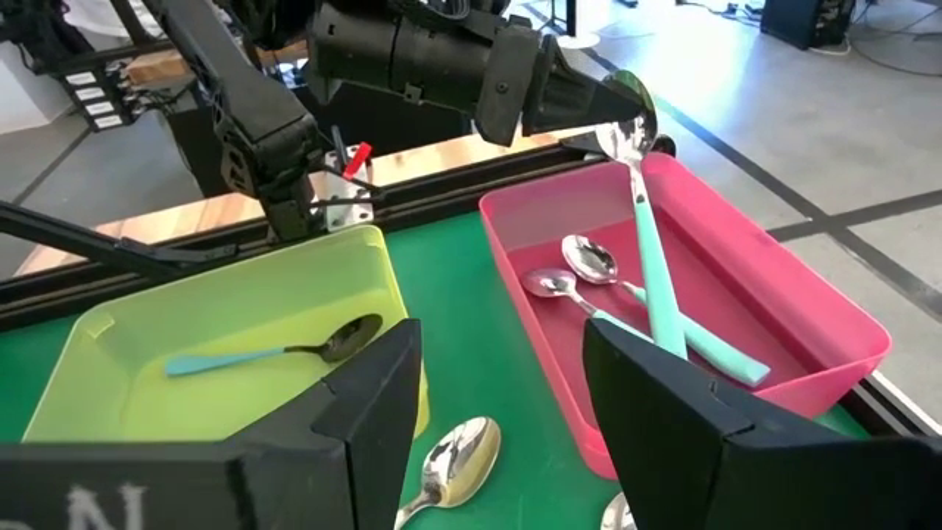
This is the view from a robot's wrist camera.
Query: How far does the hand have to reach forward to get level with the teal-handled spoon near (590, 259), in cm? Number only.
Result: 30.6
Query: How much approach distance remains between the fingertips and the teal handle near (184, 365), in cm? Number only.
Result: 25.3
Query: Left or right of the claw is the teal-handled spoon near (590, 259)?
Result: right
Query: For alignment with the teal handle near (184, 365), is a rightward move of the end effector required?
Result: no
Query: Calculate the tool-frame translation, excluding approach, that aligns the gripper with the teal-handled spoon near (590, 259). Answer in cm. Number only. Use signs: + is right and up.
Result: (9.9, -9.3)
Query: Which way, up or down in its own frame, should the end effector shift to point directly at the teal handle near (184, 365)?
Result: down
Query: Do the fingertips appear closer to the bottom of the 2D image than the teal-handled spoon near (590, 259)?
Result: yes
